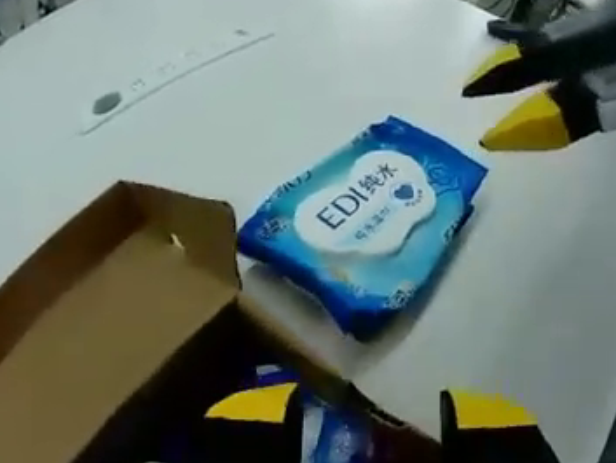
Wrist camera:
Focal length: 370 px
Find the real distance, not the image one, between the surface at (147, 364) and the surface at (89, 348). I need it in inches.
2.2 inches

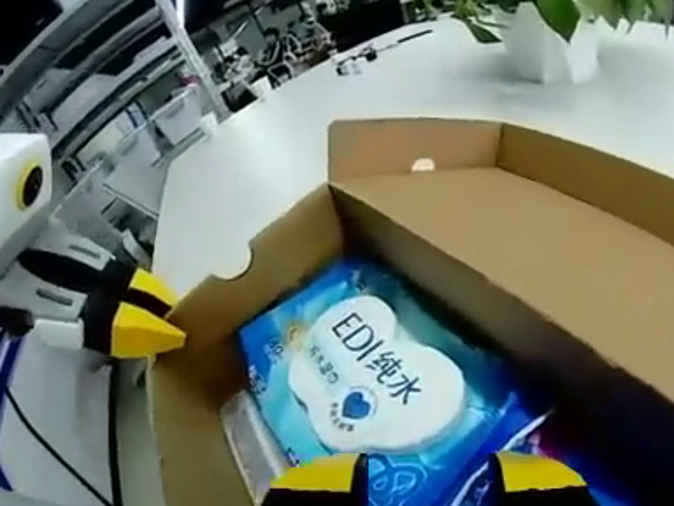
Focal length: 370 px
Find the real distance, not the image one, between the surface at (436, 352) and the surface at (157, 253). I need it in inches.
22.6 inches

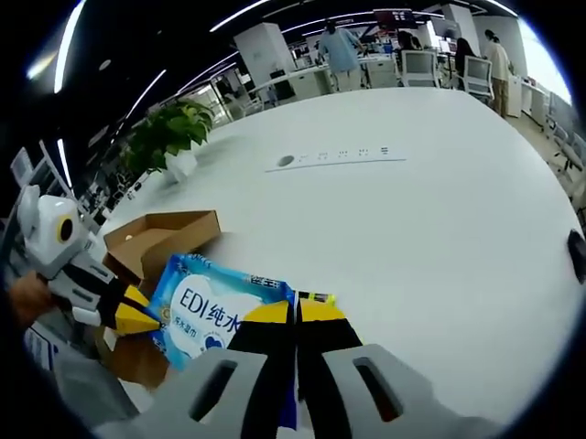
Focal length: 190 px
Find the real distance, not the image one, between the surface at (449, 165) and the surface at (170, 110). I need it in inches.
29.8 inches

